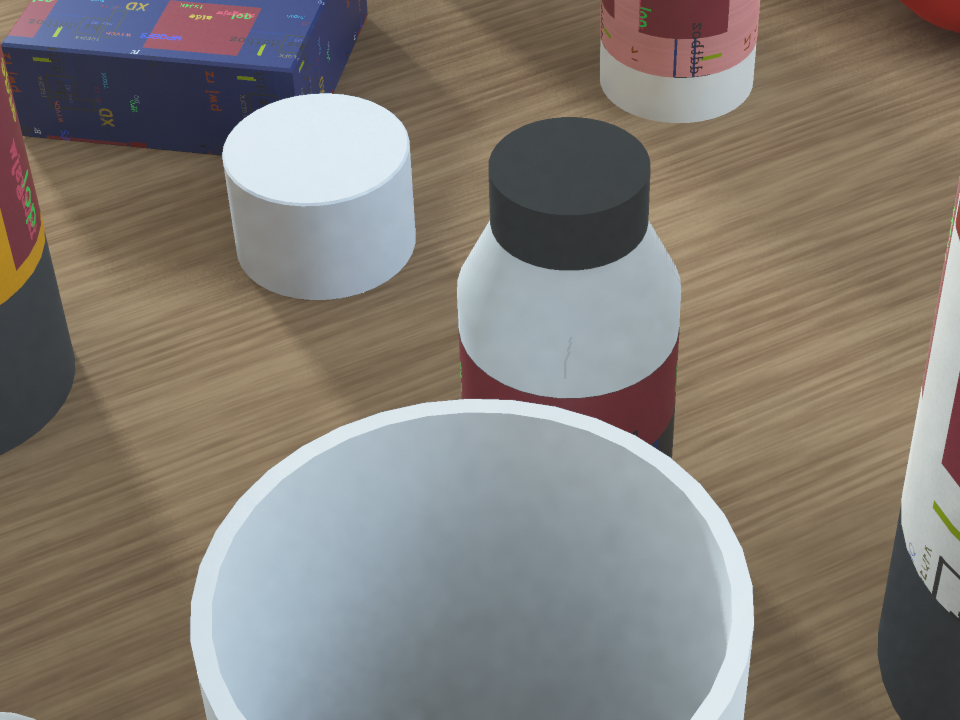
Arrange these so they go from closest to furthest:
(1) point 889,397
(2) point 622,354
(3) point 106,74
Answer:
(2) point 622,354 < (1) point 889,397 < (3) point 106,74

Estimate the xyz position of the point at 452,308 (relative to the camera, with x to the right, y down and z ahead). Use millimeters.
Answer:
(-7, -13, 466)

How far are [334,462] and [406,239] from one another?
0.19 meters

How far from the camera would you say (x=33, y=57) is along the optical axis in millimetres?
503

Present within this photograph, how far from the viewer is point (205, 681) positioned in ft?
0.84

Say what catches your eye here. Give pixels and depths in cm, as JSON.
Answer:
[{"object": "cylinder", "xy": [320, 195], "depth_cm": 45.0}]

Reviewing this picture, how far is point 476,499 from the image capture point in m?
0.31

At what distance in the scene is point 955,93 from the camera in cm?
52.6

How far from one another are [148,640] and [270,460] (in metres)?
0.06

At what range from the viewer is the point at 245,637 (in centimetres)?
28.9

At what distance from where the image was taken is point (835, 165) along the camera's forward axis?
503 millimetres

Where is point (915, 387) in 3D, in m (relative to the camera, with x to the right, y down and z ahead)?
(0.102, 0.006, 0.440)

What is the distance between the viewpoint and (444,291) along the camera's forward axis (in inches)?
18.52

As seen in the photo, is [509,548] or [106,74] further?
[106,74]

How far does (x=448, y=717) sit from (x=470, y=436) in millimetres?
73

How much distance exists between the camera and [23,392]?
428 mm

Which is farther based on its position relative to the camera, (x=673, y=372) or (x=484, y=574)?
(x=673, y=372)

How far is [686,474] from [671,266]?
0.297ft
